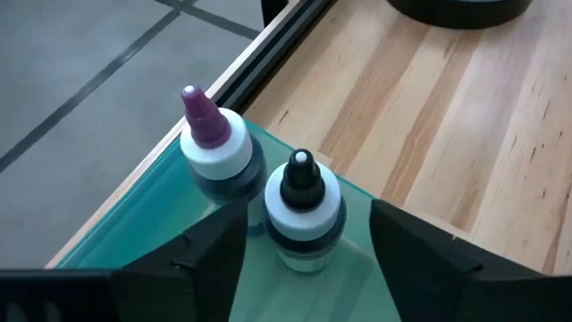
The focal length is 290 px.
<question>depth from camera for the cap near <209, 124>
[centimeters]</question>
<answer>About 11.0 centimeters.</answer>
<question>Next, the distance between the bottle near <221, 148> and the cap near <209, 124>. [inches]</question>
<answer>About 0.4 inches.</answer>
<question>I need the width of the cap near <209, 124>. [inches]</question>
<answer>About 0.5 inches.</answer>
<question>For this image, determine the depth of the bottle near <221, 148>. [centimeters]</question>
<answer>About 11.6 centimeters.</answer>
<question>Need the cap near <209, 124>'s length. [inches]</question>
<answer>About 1.0 inches.</answer>
